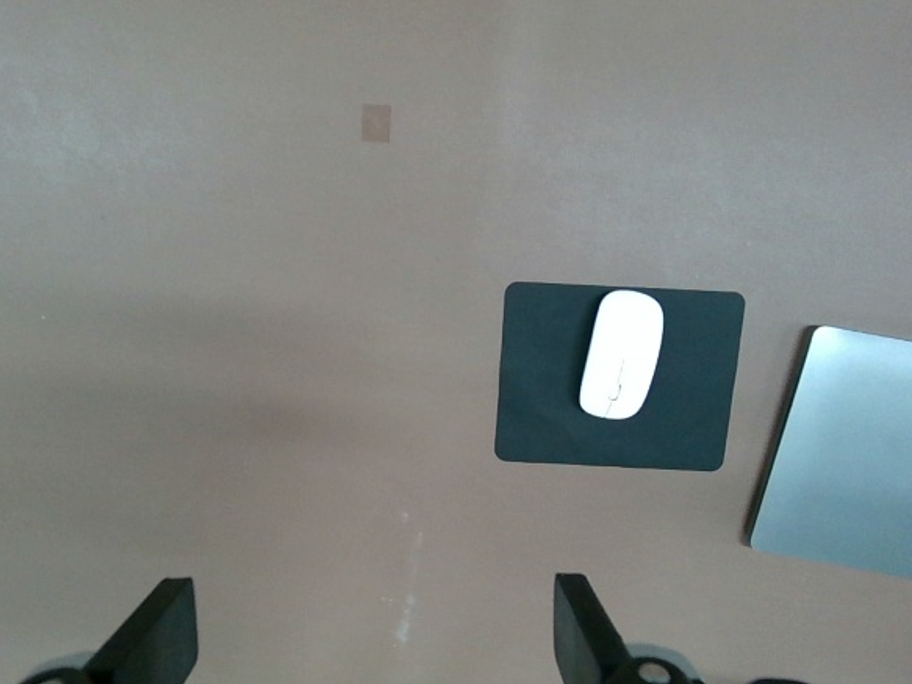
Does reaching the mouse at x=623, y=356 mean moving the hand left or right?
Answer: Right
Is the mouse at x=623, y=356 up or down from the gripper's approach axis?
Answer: Up
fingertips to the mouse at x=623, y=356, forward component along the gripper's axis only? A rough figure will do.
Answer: 36 cm
